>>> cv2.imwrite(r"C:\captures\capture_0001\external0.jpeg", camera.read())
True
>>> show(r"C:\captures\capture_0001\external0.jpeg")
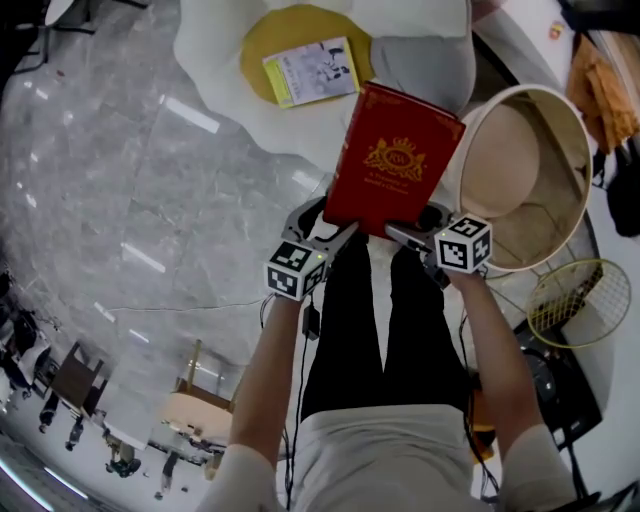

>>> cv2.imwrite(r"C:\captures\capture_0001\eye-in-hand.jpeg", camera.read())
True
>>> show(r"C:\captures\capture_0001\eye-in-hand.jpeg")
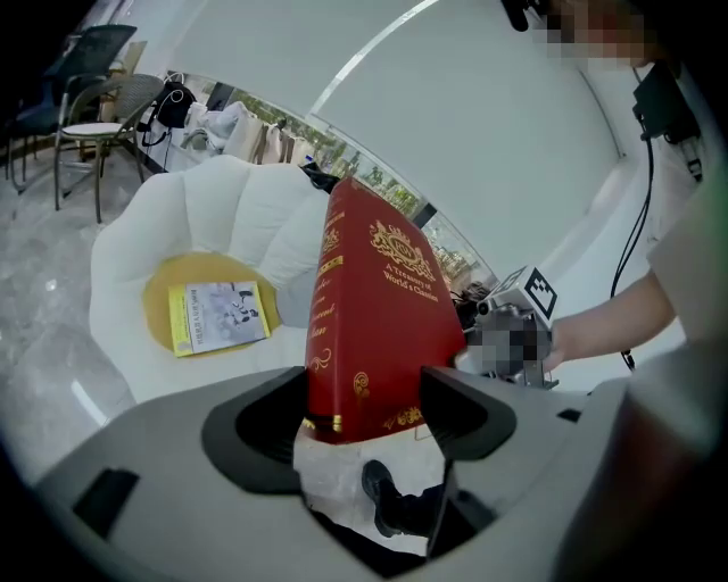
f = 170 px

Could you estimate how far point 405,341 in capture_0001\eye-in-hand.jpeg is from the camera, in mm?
111
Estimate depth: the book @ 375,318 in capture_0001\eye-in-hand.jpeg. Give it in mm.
107
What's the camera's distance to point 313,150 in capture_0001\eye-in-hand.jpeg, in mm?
1006
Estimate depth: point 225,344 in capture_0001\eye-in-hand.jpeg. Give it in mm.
367
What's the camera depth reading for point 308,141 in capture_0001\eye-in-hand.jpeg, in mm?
969
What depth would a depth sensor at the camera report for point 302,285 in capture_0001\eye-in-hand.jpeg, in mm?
532
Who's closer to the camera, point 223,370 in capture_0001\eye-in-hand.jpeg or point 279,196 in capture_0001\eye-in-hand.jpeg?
point 223,370 in capture_0001\eye-in-hand.jpeg
